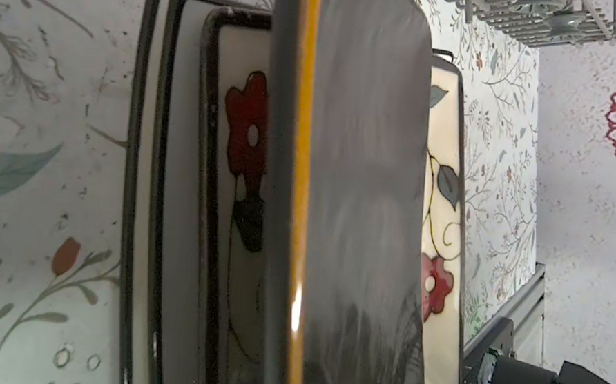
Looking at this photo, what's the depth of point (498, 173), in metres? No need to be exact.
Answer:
Looks like 0.53 metres.
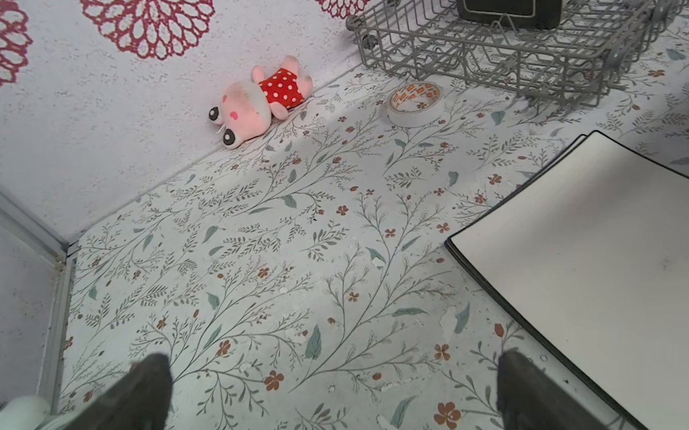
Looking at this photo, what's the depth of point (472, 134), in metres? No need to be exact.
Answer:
Looks like 0.50 metres.
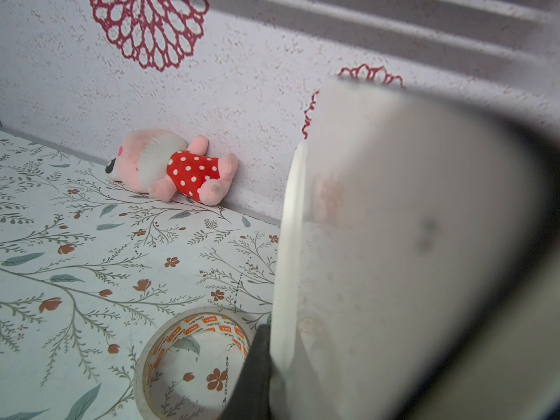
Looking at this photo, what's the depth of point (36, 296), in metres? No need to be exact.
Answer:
Looks like 0.24 metres.
